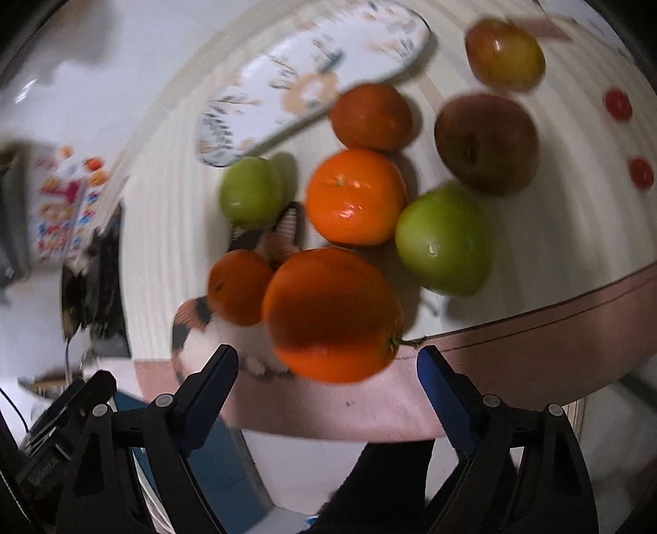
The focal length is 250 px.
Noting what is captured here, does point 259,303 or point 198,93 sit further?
point 198,93

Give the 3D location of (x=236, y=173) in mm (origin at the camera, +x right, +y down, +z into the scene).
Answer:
(-67, -78, 168)

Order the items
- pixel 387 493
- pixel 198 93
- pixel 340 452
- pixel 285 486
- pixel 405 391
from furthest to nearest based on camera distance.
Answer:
pixel 285 486
pixel 340 452
pixel 387 493
pixel 198 93
pixel 405 391

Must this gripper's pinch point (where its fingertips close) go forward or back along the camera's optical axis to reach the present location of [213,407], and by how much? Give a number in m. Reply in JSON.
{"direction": "back", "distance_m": 0.050}

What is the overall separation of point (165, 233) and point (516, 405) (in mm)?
423

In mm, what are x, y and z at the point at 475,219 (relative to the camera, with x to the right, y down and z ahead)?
(71, -29, 105)

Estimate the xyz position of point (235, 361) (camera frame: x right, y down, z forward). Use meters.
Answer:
(-0.041, 0.036, 0.103)

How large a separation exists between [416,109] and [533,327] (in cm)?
17.4

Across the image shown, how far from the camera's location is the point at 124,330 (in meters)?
0.392

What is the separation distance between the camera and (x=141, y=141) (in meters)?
0.401

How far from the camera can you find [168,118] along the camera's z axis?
0.341 meters

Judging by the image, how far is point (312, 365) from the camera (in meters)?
0.118

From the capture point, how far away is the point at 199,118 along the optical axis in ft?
0.933

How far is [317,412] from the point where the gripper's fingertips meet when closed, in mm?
92

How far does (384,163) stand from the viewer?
128 millimetres

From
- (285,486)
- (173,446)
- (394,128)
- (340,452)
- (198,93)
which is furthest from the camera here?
(285,486)

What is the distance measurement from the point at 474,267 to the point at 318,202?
0.092 metres

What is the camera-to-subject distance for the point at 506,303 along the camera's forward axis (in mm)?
129

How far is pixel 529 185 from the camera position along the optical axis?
0.119 m

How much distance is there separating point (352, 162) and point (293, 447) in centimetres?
126.3

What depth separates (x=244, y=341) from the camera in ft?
0.729

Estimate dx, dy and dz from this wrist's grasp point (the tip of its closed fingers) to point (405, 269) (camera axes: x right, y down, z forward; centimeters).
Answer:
(4.9, -4.3, 3.1)

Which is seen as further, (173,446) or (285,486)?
(285,486)

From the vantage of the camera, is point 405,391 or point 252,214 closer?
point 405,391

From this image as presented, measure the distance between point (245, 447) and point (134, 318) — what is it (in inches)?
48.34

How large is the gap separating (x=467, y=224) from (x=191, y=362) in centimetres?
30.8

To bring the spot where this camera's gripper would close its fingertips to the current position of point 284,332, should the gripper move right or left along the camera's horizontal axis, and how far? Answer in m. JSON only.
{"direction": "left", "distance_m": 0.022}
